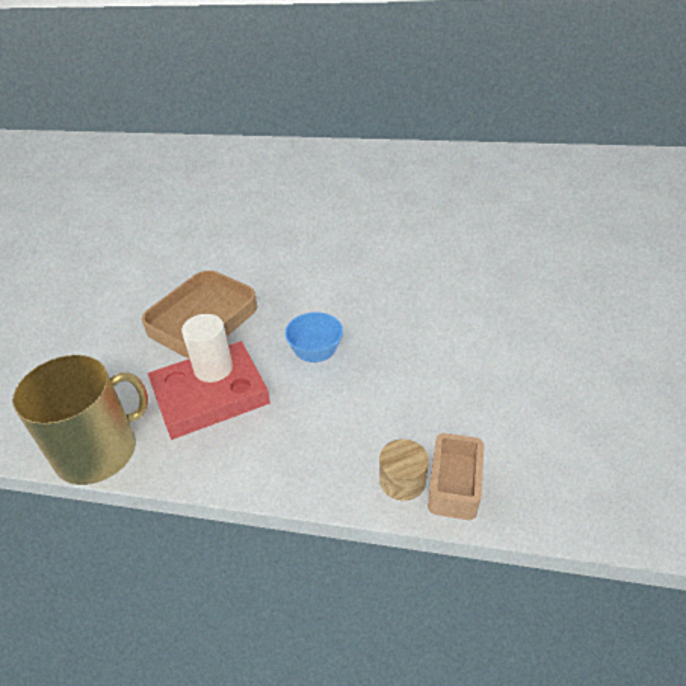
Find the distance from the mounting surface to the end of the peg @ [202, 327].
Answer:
About 66 mm
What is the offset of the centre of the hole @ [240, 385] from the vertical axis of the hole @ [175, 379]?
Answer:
About 81 mm
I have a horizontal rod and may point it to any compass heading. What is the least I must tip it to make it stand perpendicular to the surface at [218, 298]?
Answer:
About 90°
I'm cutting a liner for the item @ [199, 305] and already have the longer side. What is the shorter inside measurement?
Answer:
About 102 mm
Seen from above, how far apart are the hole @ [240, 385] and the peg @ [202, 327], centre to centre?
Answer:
About 48 mm
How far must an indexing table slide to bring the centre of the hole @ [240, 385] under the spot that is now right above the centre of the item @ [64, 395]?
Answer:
About 181 mm
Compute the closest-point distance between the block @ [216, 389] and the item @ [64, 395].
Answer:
About 14 mm
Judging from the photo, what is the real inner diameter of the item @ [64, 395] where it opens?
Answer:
About 94 mm
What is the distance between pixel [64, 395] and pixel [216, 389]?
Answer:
About 171 mm
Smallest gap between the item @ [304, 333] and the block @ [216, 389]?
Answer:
About 50 mm
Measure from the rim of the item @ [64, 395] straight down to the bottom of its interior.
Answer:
About 102 mm
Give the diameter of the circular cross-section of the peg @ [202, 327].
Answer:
About 47 mm
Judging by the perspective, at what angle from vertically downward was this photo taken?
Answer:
About 47°
